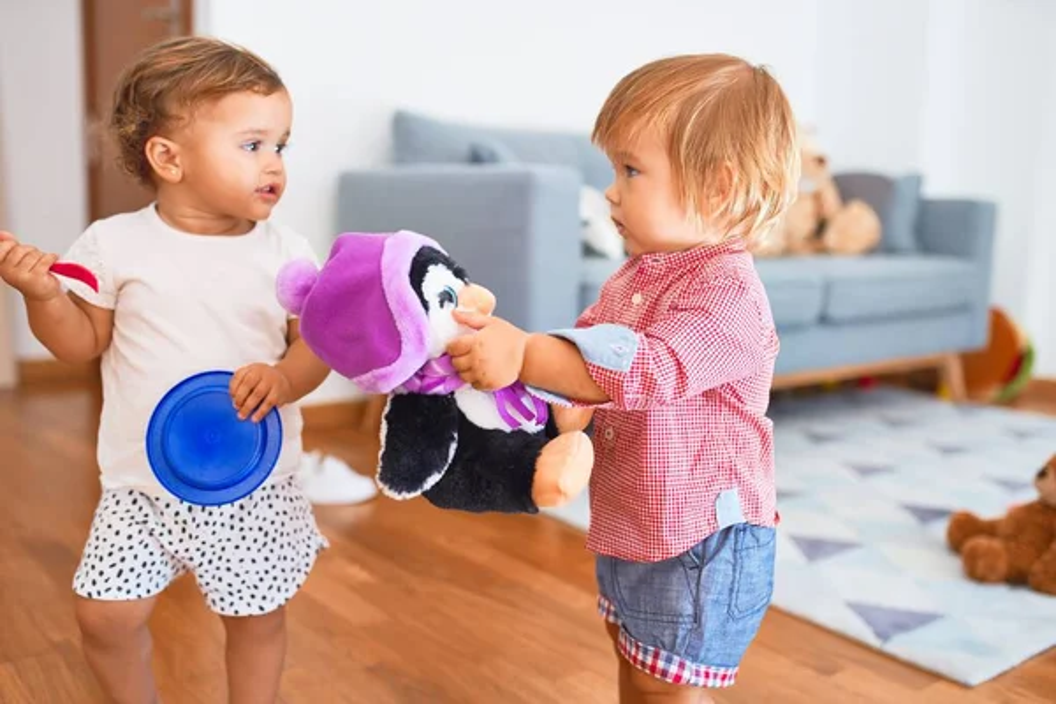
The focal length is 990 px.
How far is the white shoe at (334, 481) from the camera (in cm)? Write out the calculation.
Opposite edges: (301, 479), (373, 479)
Actual size parallel to the image plane ≈ 15.4 cm
Size in pixels = 373 - 301 = 72 px
Depth = focal length * actual size / size in pixels = 990 * 15.4 / 72 = 211.8 cm
